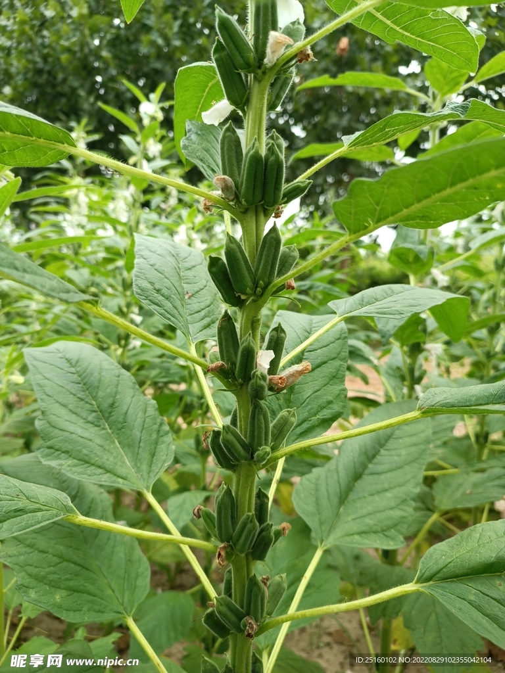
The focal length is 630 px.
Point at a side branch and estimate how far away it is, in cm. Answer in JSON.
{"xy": [340, 606], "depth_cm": 22.9}
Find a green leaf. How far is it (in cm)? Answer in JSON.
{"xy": [96, 418], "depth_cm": 28.1}
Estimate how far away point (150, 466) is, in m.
0.279
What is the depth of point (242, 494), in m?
0.245
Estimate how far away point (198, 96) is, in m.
0.268
